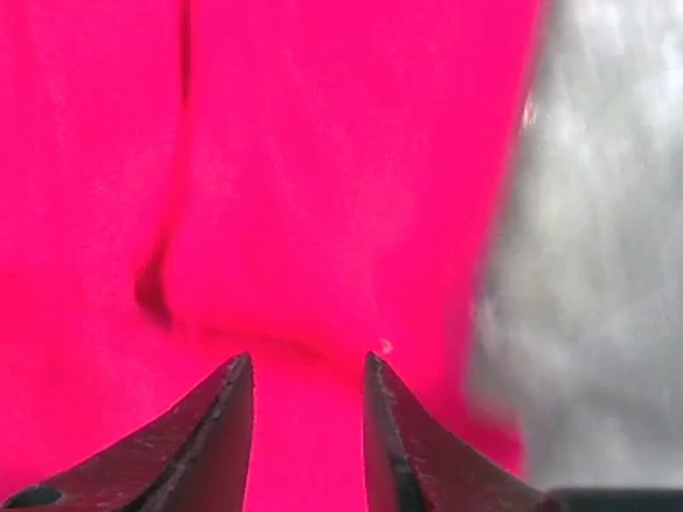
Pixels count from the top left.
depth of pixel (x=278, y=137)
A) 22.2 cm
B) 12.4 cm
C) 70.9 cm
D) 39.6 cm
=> A) 22.2 cm
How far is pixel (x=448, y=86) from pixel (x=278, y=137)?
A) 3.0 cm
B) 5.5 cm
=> B) 5.5 cm
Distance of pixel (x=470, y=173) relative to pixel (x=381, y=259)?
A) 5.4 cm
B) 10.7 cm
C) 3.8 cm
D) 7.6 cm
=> C) 3.8 cm
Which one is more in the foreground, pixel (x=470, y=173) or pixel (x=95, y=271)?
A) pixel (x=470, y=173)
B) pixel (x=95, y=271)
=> A) pixel (x=470, y=173)
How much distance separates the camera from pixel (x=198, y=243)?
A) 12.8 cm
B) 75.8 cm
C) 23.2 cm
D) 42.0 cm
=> C) 23.2 cm
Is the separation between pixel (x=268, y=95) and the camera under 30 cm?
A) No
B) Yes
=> B) Yes
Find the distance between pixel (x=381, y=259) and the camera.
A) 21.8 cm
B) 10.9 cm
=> A) 21.8 cm
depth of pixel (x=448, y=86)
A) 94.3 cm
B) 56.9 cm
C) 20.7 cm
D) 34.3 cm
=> C) 20.7 cm
